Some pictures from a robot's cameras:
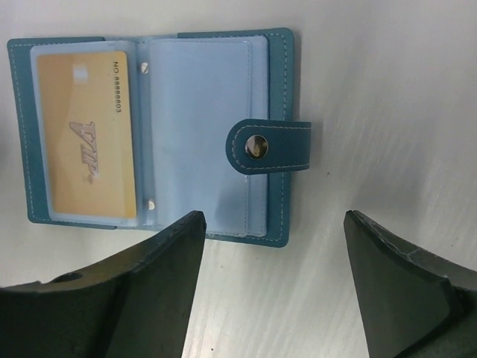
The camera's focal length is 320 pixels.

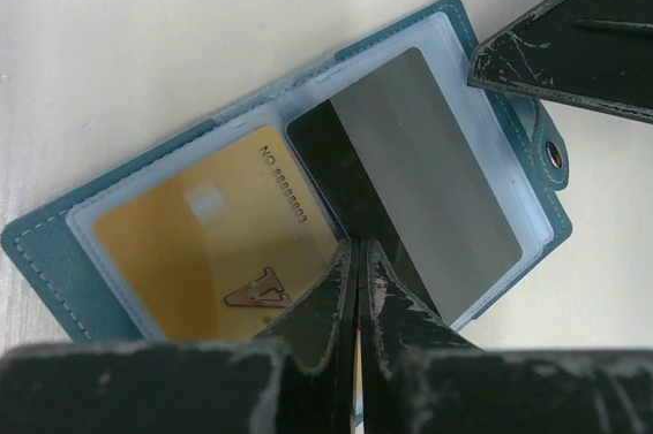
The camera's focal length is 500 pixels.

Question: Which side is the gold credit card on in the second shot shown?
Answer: left

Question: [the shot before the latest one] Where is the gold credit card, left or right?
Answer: left

